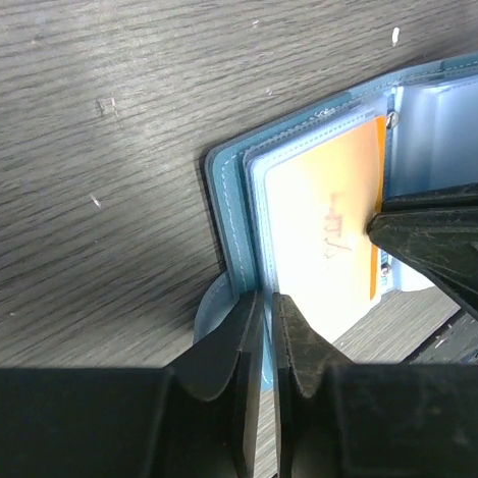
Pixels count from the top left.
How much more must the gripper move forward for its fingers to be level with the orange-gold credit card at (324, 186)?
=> About 1.0 in.
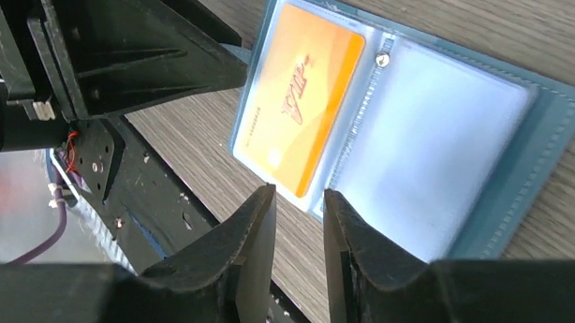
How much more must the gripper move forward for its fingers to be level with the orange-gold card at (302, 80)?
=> About 2.8 in.
